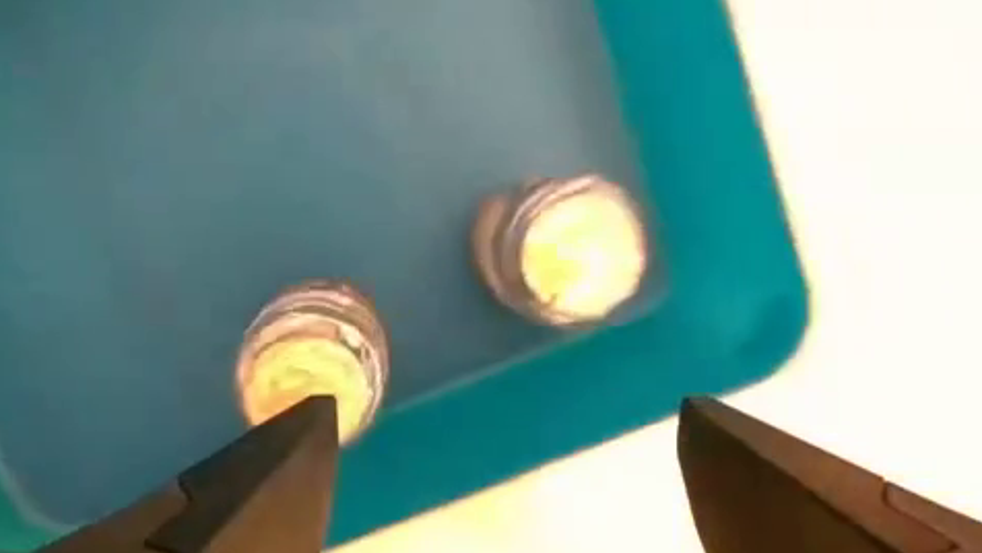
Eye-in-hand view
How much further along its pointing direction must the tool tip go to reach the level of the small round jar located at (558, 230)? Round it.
7 centimeters
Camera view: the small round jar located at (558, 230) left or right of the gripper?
right
